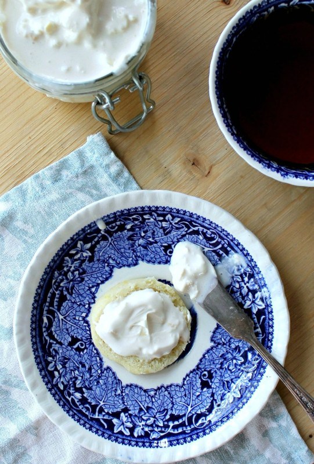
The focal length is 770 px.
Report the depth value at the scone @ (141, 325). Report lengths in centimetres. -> Looks like 41.5 centimetres.
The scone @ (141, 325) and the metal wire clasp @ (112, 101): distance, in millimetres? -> Estimated: 119 millimetres.
